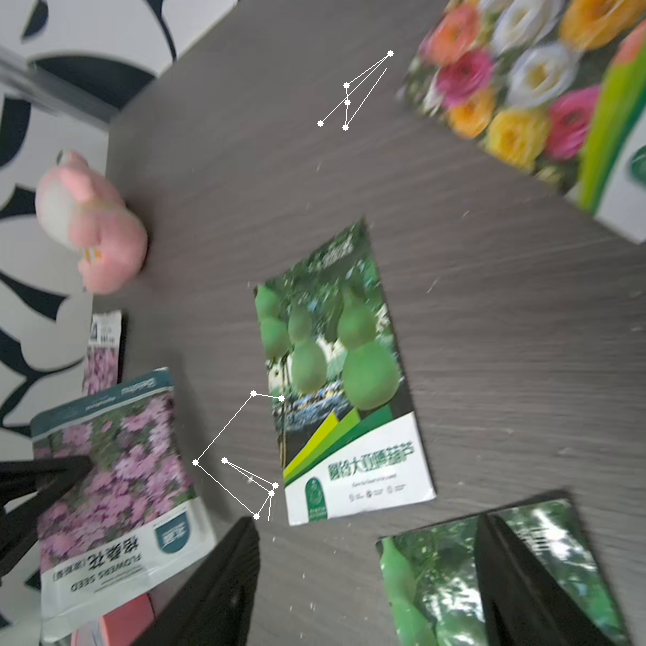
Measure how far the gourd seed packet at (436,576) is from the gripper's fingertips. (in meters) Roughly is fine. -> 0.13
